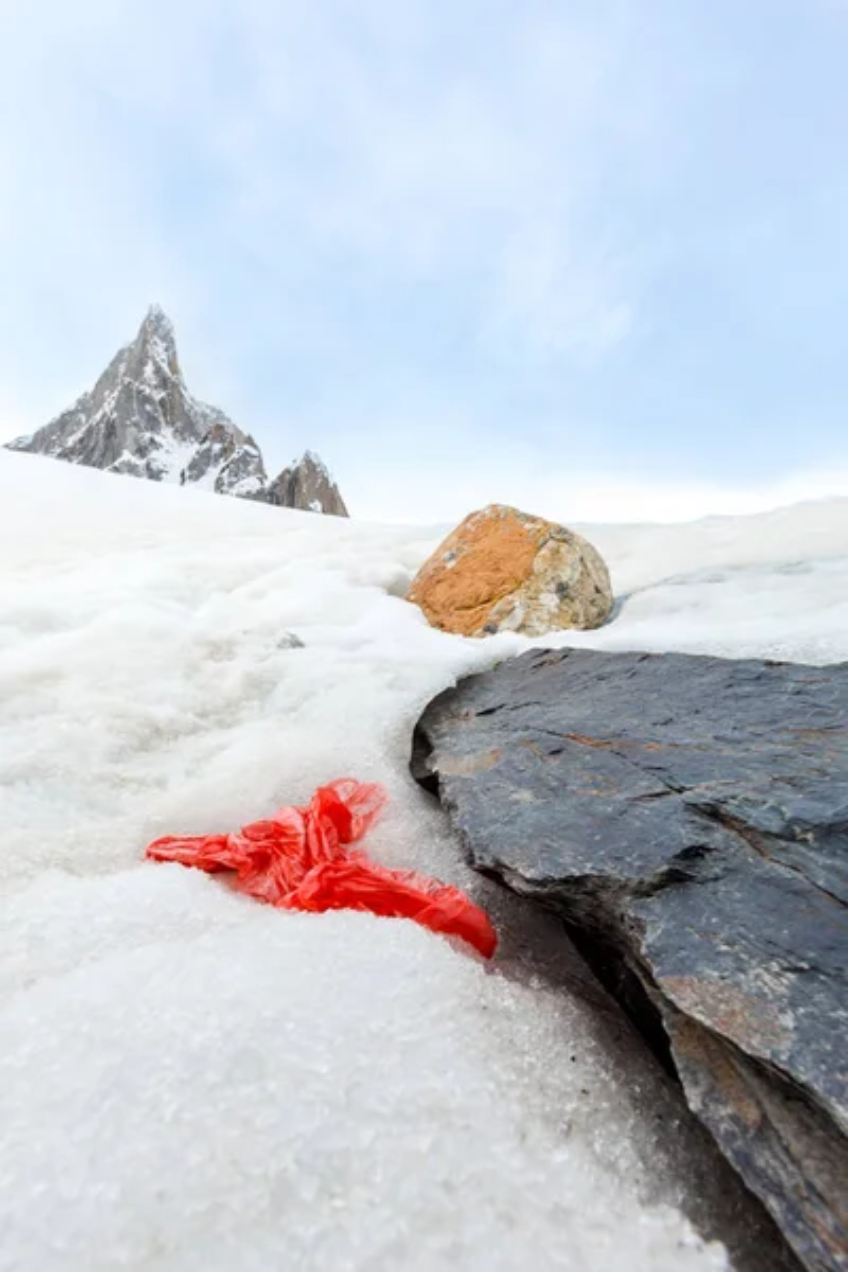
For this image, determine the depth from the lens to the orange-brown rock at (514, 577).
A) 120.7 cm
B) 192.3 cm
A) 120.7 cm

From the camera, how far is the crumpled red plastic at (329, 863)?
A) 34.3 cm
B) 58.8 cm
B) 58.8 cm

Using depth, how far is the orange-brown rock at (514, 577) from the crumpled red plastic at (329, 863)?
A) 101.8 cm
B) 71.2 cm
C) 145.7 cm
B) 71.2 cm

